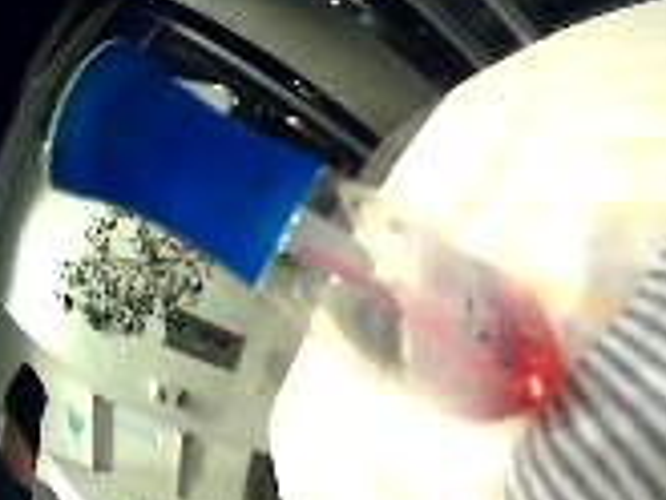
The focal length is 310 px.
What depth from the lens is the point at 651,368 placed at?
0.069 meters

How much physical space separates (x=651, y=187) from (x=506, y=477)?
0.196 metres

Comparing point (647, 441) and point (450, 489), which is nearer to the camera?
point (647, 441)

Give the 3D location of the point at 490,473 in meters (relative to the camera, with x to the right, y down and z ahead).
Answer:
(0.081, 0.129, 0.129)

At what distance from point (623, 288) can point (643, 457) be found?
0.087m

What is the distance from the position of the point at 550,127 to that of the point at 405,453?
0.348 metres

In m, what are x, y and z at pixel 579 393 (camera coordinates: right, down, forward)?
(0.110, 0.065, 0.098)

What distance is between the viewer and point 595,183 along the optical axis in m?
0.160

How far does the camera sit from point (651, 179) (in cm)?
11.5

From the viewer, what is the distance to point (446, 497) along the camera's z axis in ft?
0.483

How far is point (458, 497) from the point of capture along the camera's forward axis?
13.8 centimetres

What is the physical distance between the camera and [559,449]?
0.304 ft

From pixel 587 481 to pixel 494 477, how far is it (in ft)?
0.218

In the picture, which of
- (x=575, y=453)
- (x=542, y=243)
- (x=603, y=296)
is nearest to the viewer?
(x=575, y=453)

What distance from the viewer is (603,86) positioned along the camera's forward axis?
21.1 centimetres

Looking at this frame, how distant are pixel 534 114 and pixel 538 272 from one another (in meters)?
0.247

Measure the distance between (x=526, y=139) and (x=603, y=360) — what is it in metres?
0.276

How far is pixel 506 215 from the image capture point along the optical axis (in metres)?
0.243

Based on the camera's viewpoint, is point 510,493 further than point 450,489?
No

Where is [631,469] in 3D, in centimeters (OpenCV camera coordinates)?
(10.3, 8.0, 5.4)

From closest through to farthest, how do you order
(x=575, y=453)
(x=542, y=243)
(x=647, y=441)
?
1. (x=647, y=441)
2. (x=575, y=453)
3. (x=542, y=243)

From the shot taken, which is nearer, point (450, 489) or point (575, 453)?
point (575, 453)

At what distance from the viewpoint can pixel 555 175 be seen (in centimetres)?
20.9
